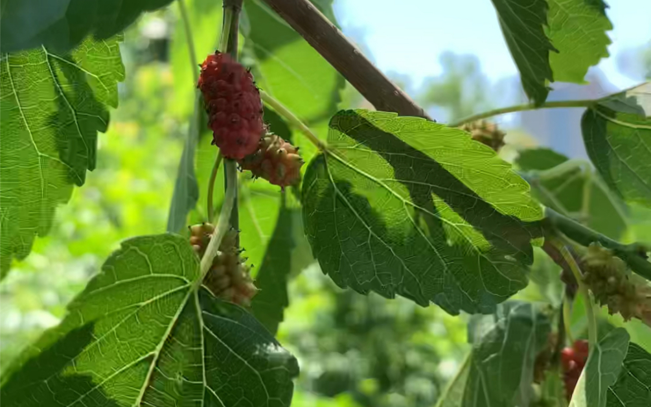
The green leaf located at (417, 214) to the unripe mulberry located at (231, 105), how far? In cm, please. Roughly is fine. About 5cm.
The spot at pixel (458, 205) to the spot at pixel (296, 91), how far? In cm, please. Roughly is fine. About 10cm.
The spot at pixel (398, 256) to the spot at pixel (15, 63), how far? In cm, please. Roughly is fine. About 9cm.
